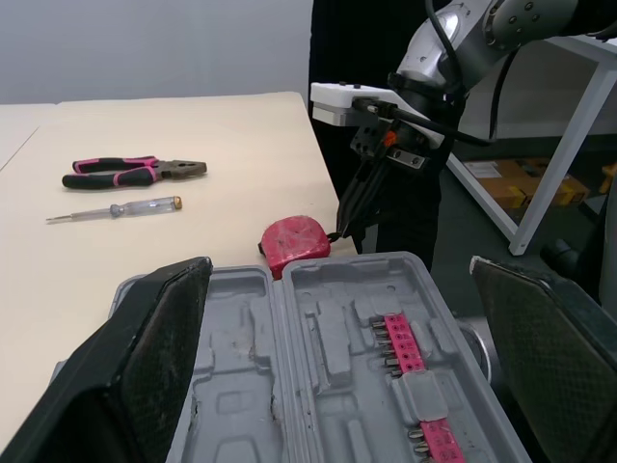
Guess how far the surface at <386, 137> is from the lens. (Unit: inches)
11.5
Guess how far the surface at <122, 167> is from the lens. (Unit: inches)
17.4
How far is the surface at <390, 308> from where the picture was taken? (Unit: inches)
11.3
